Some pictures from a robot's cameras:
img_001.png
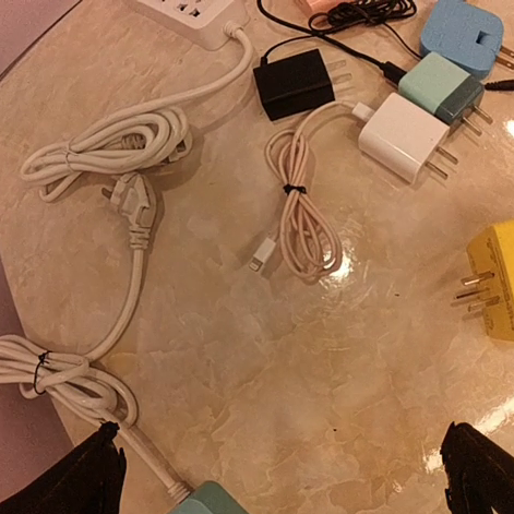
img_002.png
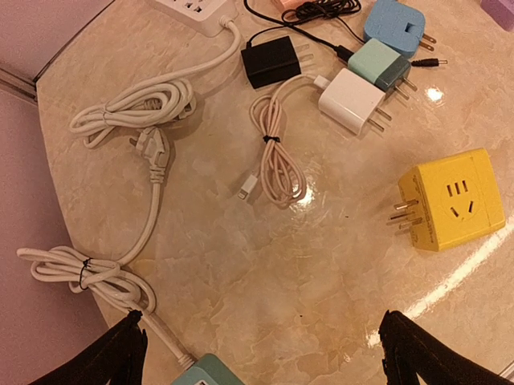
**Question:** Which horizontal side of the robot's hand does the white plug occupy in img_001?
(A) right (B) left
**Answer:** (A) right

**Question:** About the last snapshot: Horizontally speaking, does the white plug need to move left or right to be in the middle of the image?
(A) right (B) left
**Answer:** (B) left

